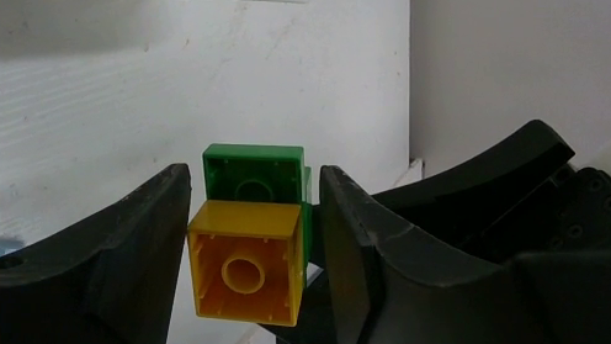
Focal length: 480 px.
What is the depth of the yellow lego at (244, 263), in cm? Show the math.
True size: about 3.5 cm
Endpoints: (242, 319), (248, 202)
Apparent size = sqrt((248 - 242)^2 + (319 - 202)^2) = 117 px
Depth = focal length * true size / apparent size = 480 * 3.5 / 117 = 14.4 cm
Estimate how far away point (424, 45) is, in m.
0.65
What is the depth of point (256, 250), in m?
0.14
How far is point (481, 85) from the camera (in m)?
0.63
